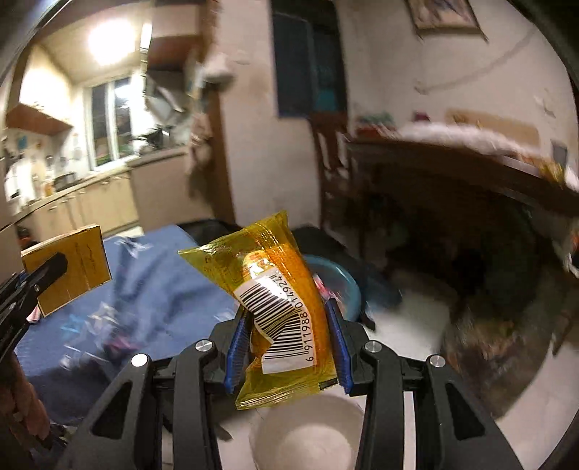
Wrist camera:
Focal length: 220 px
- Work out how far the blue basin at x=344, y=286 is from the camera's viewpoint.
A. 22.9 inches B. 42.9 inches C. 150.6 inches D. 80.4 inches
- A
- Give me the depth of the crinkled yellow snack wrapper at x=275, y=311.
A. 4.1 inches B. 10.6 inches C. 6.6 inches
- A
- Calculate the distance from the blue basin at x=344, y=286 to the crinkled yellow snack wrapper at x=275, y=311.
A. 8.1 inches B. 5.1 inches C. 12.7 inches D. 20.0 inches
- D
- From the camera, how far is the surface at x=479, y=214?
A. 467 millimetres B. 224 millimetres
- A
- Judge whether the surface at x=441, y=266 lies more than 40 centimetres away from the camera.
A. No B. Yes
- B
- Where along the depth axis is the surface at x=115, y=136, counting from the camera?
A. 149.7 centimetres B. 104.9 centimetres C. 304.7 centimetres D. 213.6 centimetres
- D
